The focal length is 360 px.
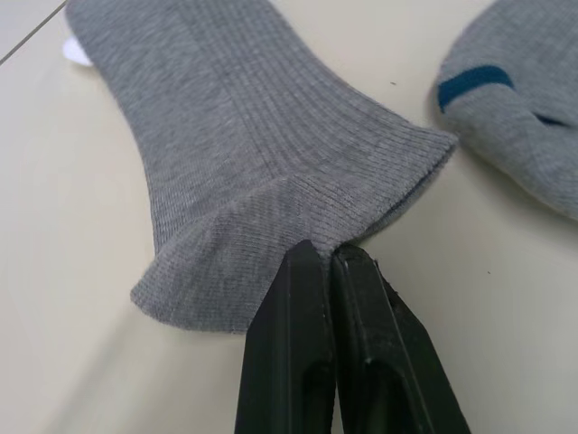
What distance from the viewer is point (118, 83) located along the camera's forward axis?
14.0cm

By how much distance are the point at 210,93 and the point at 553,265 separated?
0.373 feet

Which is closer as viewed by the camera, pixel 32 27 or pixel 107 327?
pixel 107 327

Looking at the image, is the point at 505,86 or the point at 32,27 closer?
the point at 505,86

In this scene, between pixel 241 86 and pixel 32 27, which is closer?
pixel 241 86

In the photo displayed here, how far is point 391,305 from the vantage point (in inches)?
2.72

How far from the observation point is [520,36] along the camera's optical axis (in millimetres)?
109

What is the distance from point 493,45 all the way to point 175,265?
114 millimetres

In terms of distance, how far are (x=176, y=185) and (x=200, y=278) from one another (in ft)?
0.12

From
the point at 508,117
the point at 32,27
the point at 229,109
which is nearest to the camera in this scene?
the point at 508,117

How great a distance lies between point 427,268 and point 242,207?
0.165 ft

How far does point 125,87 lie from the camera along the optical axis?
0.14 m

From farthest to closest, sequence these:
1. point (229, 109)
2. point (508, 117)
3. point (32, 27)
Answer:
point (32, 27) → point (229, 109) → point (508, 117)

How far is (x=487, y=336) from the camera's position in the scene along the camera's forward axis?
8.6cm

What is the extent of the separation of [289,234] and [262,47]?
7.3cm

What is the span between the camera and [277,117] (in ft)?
0.37

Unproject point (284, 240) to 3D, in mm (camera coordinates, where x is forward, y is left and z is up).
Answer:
(94, 2, -6)

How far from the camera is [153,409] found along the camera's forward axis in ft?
0.32

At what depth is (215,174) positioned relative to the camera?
0.11 meters

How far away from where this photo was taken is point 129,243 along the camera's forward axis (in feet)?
0.38

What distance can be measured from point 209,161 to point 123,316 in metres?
0.05

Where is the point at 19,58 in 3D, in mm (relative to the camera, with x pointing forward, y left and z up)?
(201, 154, 89)

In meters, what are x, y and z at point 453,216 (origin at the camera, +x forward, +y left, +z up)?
(0.094, -0.042, 0.000)
